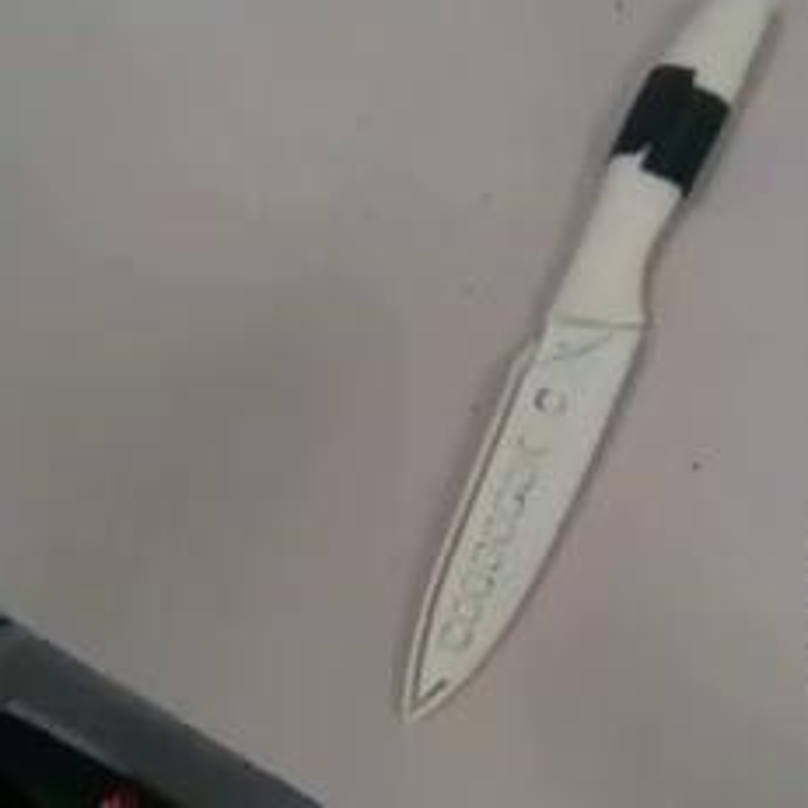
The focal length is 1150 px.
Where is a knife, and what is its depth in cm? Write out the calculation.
Position in the image: (564, 383)
Endpoints: (544, 336), (628, 370)
Apparent span = √((628 - 544)² + (370 - 336)²) = 91 px
Actual span ≈ 2.1 cm
Depth = focal length · actual span / apparent span = 1150 · 2.1 / 91 = 26.5 cm
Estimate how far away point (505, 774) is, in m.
0.276
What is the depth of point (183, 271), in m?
0.294
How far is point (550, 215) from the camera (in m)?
0.275
